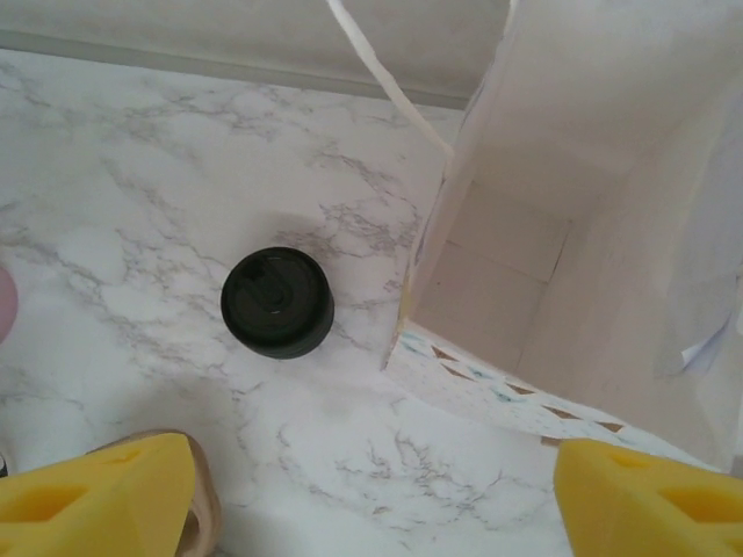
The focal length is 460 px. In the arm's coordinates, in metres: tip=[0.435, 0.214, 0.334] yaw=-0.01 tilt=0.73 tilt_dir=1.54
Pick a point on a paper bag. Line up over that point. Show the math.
Paper bag: at (557, 268)
Spot straight below the gripper: (369, 433)
Error right in the image ≈ 0.177 m
Error up in the image ≈ 0.148 m
Image right, in the arm's axes = (cos(yaw), sin(yaw)) = (cos(-0.01), sin(-0.01)) = (1.000, -0.010)
Image up, in the arm's axes = (-sin(yaw), cos(yaw)) = (0.010, 1.000)
Move = error right · image right + error up · image up = 0.177 · (1.000, -0.010) + 0.148 · (0.010, 1.000) = (0.178, 0.146) m
New position = tip + move = (0.435, 0.214) + (0.178, 0.146) = (0.613, 0.360) m
Length of the move = √(0.178² + 0.146²) = 0.230 m
Lined up already (within 0.02 m)? 0.230 ≥ 0.02, so no
